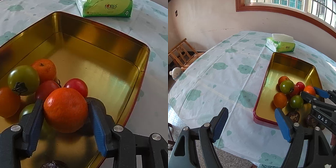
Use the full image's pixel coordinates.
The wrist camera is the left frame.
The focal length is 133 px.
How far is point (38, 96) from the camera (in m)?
0.147
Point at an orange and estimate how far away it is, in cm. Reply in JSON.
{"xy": [65, 112], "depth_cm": 9.8}
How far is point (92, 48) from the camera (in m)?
0.228
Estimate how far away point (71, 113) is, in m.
0.099
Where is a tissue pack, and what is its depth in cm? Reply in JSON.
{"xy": [105, 3], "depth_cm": 27.2}
